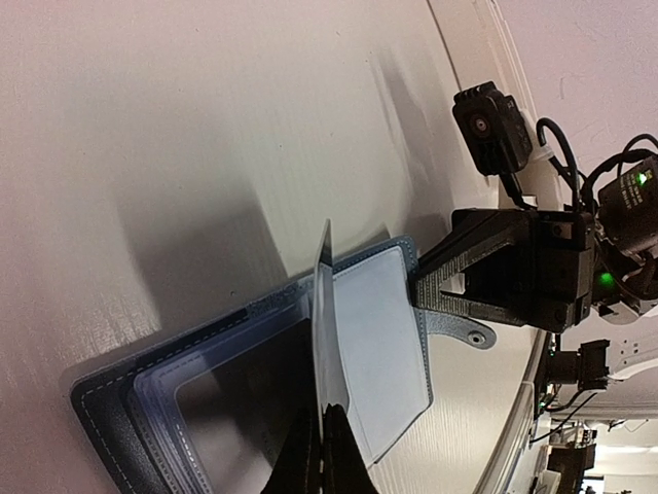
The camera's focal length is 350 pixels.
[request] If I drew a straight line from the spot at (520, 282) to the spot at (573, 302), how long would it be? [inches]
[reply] 1.3
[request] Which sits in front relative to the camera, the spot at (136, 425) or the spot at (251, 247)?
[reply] spot at (136, 425)
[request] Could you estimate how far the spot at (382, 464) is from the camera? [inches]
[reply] 6.4
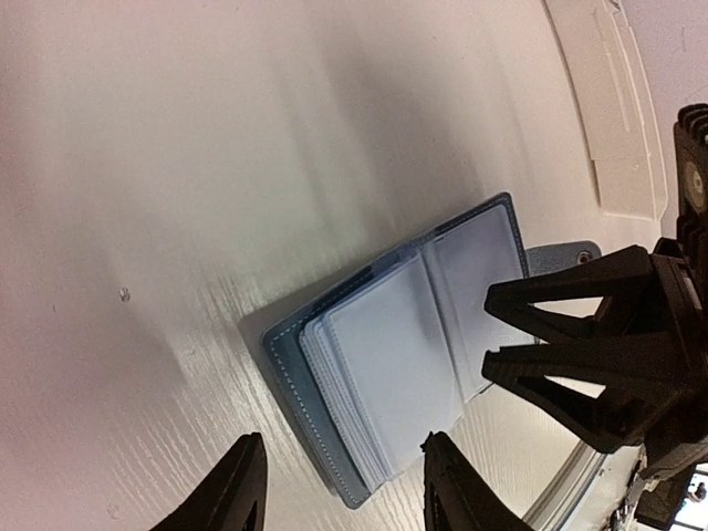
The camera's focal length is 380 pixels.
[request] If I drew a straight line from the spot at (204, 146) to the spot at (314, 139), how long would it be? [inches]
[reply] 1.8
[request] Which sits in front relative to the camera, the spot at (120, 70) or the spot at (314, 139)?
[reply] spot at (120, 70)
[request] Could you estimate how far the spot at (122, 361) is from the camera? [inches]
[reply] 4.4
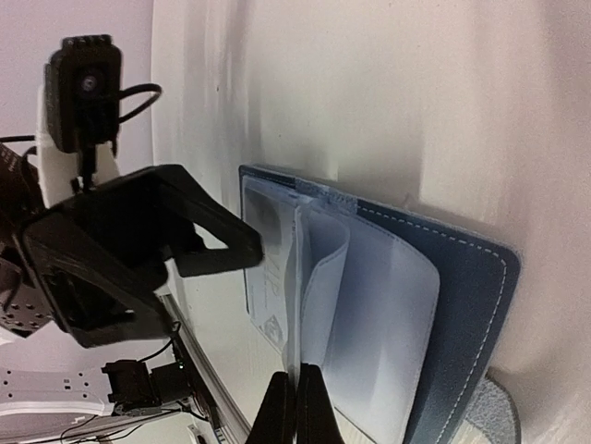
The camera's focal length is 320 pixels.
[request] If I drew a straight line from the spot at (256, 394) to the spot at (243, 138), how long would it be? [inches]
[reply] 8.6
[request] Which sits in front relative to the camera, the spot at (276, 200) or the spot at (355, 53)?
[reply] spot at (355, 53)
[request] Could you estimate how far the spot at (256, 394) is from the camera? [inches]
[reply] 10.2
